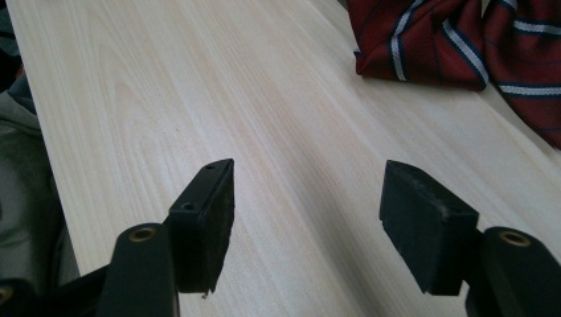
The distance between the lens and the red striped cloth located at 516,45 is 14.8 centimeters.
